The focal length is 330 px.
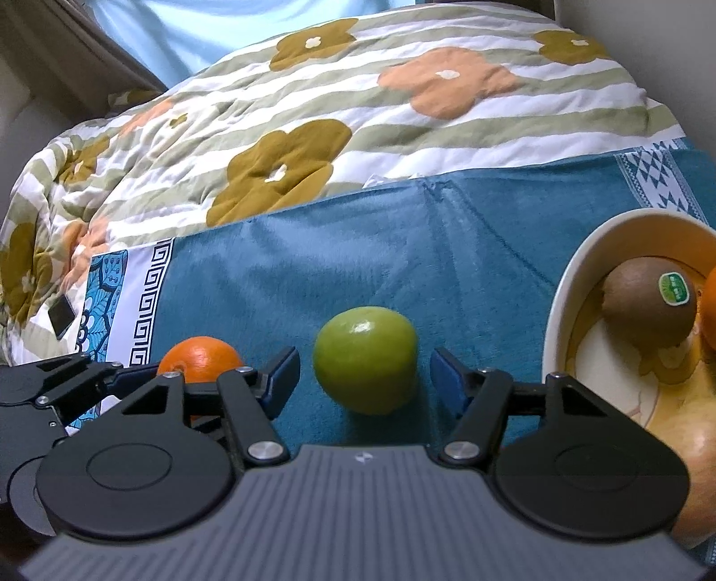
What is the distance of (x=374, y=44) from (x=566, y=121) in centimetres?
52.4

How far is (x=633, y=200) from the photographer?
7.31 inches

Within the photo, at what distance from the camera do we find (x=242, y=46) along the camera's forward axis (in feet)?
3.575

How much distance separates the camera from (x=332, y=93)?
2.063 ft

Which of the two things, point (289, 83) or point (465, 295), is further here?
point (289, 83)

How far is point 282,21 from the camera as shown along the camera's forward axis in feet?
3.352

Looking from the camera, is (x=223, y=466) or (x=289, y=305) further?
(x=289, y=305)

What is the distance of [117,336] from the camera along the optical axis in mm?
231

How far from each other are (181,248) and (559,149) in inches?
21.10

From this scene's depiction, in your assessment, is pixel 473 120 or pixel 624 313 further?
pixel 473 120

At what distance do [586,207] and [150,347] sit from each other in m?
0.340

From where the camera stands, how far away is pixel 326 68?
705 mm

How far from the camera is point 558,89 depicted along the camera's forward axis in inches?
20.11

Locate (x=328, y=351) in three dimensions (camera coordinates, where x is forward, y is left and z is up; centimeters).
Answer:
(12.4, 1.3, -2.9)

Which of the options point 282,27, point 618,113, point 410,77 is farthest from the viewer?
point 282,27

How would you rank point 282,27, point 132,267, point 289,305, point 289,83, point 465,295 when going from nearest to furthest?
1. point 465,295
2. point 289,305
3. point 132,267
4. point 289,83
5. point 282,27

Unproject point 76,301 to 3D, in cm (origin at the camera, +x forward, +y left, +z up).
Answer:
(56.0, 65.9, -6.4)

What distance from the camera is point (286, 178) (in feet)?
1.805

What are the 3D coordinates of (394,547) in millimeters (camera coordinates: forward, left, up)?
(34, -5, -38)

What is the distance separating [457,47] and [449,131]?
0.321 meters

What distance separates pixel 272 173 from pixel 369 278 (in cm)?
44.3

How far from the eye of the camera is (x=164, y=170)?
0.687m

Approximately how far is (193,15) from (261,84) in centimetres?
70.8
